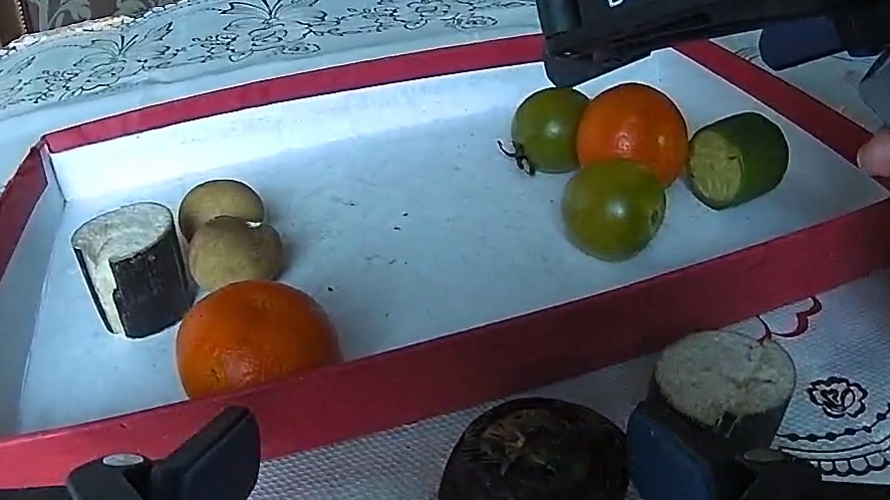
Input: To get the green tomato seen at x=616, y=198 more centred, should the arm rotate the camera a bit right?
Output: Yes.
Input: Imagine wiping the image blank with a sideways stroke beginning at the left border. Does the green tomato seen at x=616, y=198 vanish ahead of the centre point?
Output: No.
